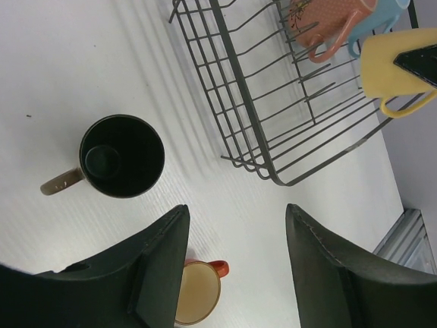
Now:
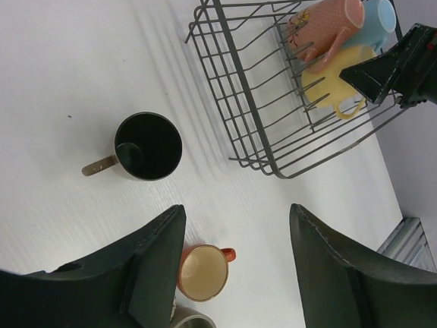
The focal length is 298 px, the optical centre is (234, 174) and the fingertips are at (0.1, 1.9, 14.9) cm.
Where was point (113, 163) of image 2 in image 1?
[79, 178]
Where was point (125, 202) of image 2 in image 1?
[100, 216]
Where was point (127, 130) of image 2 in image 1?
[95, 138]
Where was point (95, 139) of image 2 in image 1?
[62, 142]
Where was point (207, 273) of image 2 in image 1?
[197, 294]
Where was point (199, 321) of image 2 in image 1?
out of view
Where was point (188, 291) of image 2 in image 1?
[176, 315]
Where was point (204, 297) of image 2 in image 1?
[194, 319]
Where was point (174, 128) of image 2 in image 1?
[153, 132]
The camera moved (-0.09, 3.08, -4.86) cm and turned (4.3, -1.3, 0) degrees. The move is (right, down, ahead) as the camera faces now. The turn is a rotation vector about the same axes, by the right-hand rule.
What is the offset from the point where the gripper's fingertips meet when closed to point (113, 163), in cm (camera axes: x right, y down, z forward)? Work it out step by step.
In image 1: (79, 178)
Lens distortion: small
Corrected for the turn = (79, 178) rotated by (-4.3, 1.3, 0) degrees = (87, 200)
Shift in y = 200 − 163 = 37 px
Pixels from centre = 200 − 174 = 26 px
Depth = (focal length × move down − pixels from centre × move ahead) ÷ shift = (298 × 3.08 − 26 × (-4.86)) ÷ 37 = (917.84 − (-126.36)) ÷ 37 = 1044.2 ÷ 37 = 28.2 cm
Right of the camera = (x − centre x) × depth ÷ focal length = (113 − 234) × 28.2 ÷ 298 = -11.5 cm
Down from the camera = (y − centre y) × depth ÷ focal length = (163 − 174) × 28.2 ÷ 298 = -1.0 cm
Offset = (right, down, depth) − fingertips = (-11.5, -1.0, 28.2) − (0.1, 1.9, 14.9) = (-11.6, -2.9, 13.3) cm
Between the fingers? no
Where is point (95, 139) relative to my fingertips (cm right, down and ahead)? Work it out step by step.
In image 1: (62, 142)
Lens distortion: small
Corrected for the turn = (62, 142) rotated by (-4.3, 1.3, 0) degrees = (72, 165)
Shift in y = 165 − 139 = 26 px
Pixels from centre = 165 − 174 = -9 px
Depth = (focal length × move down − pixels from centre × move ahead) ÷ shift = (298 × 3.08 − (-9) × (-4.86)) ÷ 26 = (917.84 − 43.74) ÷ 26 = 874.1 ÷ 26 = 33.6 cm
Right of the camera ≈ -15.9 cm
Down from the camera ≈ -4.0 cm
Offset = (right, down, depth) − fingertips = (-15.9, -4.0, 33.6) − (0.1, 1.9, 14.9) = (-16.0, -5.9, 18.7) cm
Between the fingers? no
